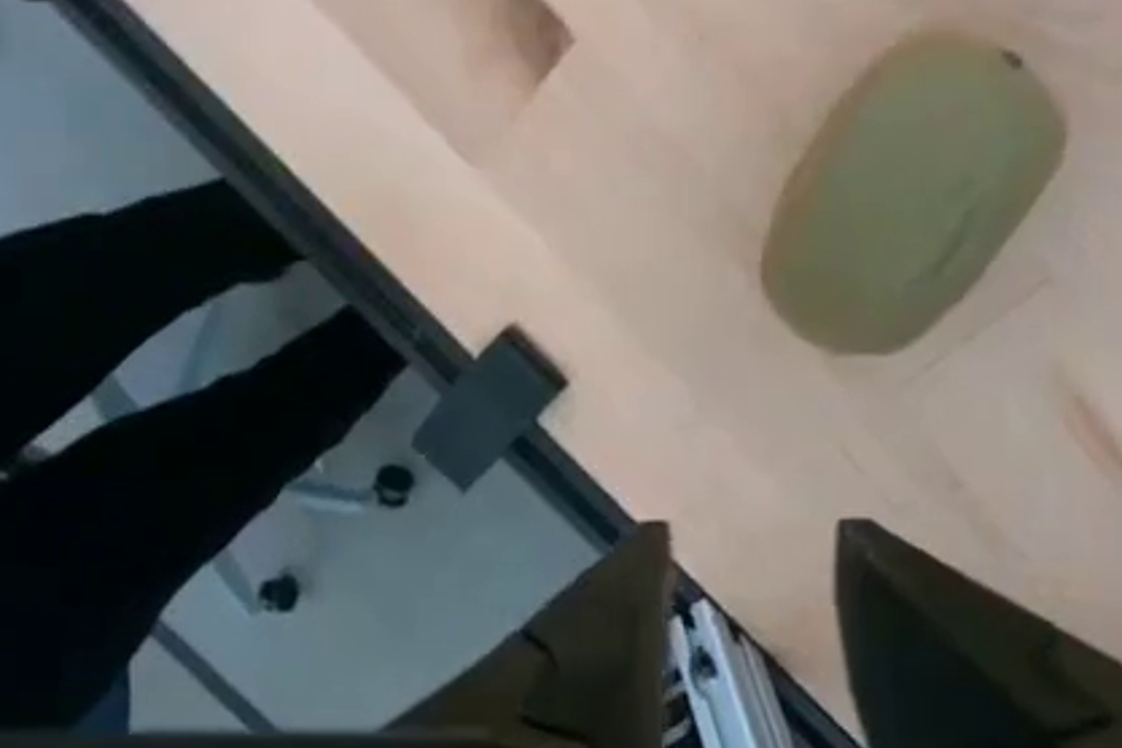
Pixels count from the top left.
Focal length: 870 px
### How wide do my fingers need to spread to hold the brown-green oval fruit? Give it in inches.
1.7 inches

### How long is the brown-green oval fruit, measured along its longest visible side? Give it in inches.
2.7 inches

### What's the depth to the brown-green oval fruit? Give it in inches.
6.4 inches

